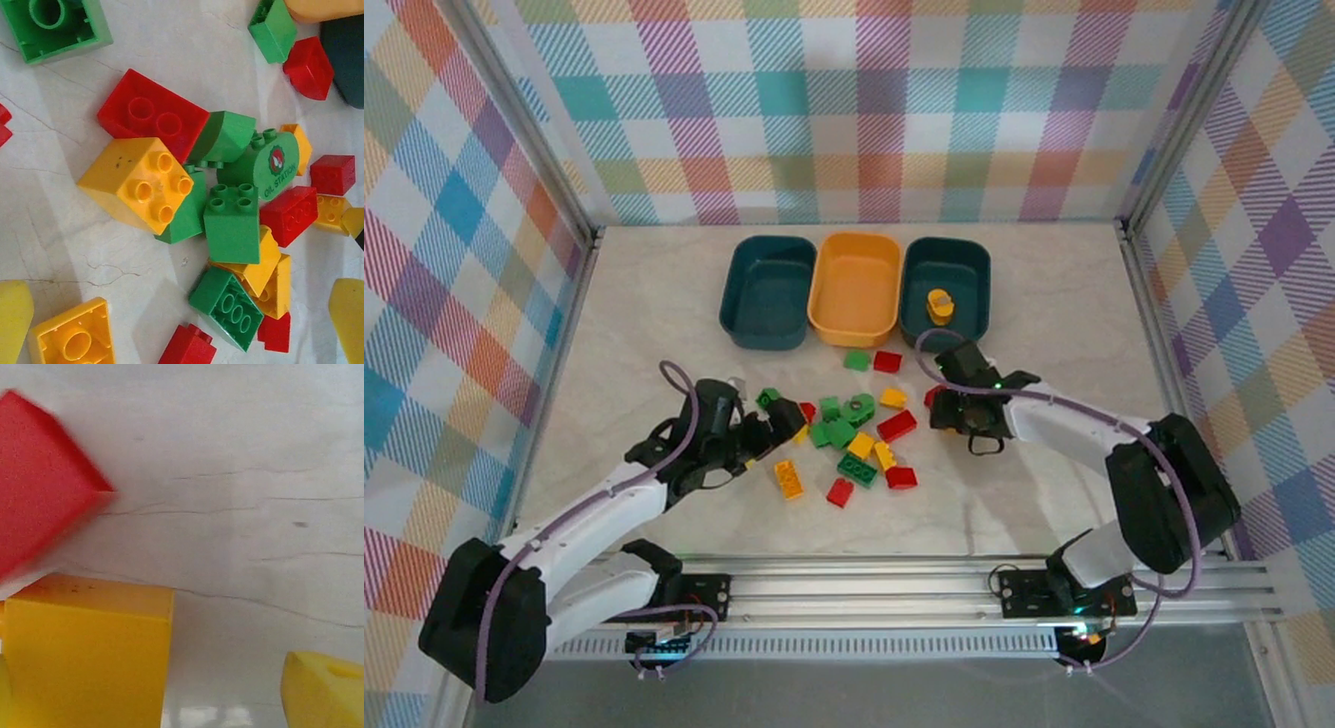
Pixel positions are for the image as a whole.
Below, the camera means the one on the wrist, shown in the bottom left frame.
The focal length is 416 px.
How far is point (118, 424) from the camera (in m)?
0.120
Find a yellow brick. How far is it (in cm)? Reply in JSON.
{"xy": [85, 660], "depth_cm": 9.0}
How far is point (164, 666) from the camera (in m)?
0.089
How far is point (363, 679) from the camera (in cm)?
7.5
